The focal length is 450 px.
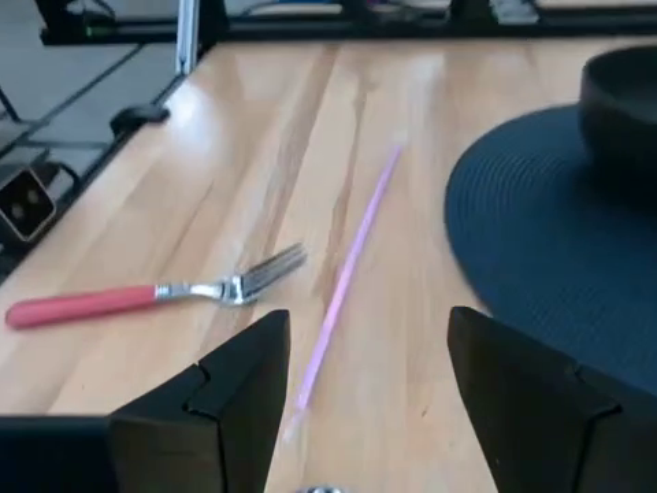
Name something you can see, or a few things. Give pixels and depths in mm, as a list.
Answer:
- straw (344, 289): 286 mm

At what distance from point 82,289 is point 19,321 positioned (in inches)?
1.58

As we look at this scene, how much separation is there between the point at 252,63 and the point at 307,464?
506mm

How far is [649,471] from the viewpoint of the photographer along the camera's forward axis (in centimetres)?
4.9

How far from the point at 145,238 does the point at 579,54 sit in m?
0.534

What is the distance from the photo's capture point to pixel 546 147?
0.387 m

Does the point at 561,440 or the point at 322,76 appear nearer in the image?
the point at 561,440

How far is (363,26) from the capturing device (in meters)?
0.600

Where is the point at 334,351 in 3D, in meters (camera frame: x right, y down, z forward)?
(0.003, 0.060, 0.253)

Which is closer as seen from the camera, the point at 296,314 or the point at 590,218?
the point at 296,314

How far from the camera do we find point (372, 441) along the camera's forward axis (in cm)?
21.4

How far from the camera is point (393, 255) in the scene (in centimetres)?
30.6

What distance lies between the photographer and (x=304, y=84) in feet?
1.687

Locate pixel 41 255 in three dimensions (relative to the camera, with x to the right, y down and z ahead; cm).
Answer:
(-21.5, 0.7, 32.6)

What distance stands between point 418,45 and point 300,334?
467 millimetres

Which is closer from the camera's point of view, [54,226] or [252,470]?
[252,470]

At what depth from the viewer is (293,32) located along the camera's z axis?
0.614 metres

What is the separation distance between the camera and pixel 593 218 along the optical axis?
1.038 feet
